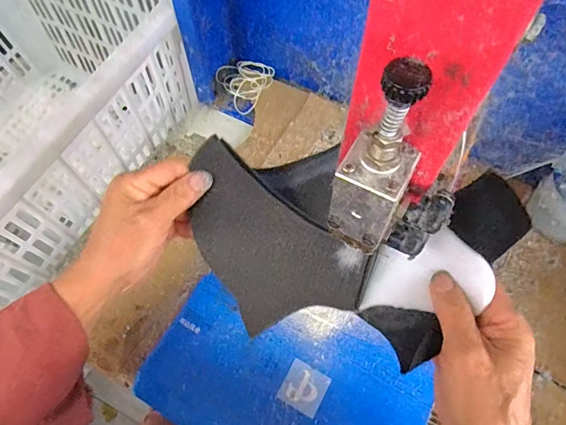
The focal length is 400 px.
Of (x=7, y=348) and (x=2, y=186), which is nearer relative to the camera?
(x=7, y=348)

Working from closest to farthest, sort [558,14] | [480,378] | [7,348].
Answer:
[480,378] → [7,348] → [558,14]

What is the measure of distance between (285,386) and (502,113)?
430 millimetres

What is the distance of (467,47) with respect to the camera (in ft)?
0.517

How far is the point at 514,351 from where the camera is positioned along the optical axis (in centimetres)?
26.2

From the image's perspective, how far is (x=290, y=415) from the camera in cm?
43.6

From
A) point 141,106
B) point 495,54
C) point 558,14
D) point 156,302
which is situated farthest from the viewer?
point 141,106

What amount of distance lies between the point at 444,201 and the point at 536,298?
36.2cm

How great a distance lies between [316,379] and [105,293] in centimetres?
24.9

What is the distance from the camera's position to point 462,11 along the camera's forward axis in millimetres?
147

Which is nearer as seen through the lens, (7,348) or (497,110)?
(7,348)

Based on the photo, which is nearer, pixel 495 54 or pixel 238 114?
pixel 495 54

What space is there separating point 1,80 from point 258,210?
3.156ft

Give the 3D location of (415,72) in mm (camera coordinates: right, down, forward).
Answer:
(51, -54, 157)

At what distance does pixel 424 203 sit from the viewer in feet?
0.754

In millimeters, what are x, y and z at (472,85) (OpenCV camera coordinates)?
(79, -53, 169)

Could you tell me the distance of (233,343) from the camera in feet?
1.535

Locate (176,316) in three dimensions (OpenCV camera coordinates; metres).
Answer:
(-0.127, 0.124, 0.483)

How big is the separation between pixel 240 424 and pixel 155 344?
5.19 inches

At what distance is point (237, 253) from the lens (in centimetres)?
33.9

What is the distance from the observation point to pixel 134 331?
478 millimetres

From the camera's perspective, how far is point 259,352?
46.6cm

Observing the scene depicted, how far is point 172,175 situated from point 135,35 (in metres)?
0.251
